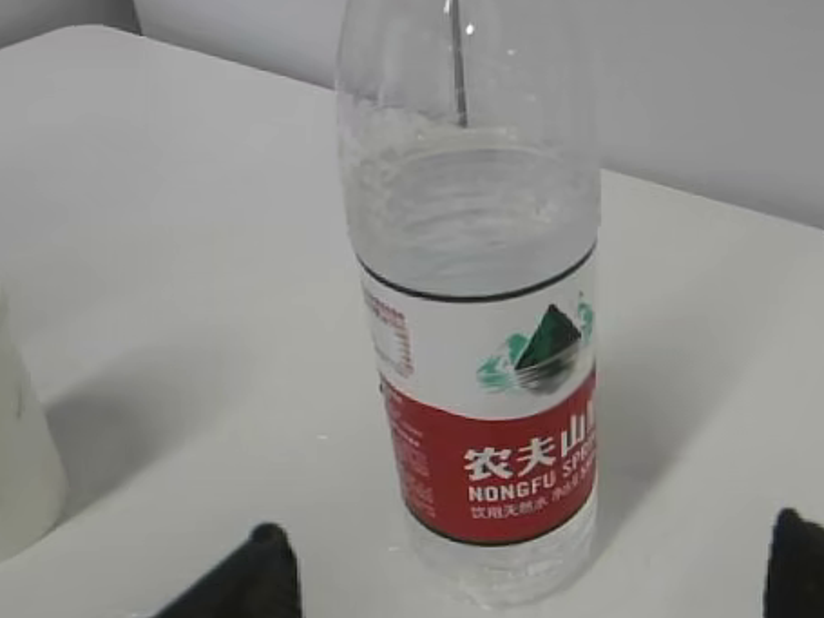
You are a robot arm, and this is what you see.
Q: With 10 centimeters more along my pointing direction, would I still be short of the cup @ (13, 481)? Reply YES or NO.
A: YES
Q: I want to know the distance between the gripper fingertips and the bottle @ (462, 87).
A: ~0.115 meters
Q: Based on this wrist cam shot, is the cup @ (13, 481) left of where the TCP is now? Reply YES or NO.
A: YES
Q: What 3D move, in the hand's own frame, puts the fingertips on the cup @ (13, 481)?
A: left by 0.174 meters; down by 0.080 meters; forward by 0.171 meters
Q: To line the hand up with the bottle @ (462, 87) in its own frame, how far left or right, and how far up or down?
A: left by 0.013 meters; up by 0.054 meters
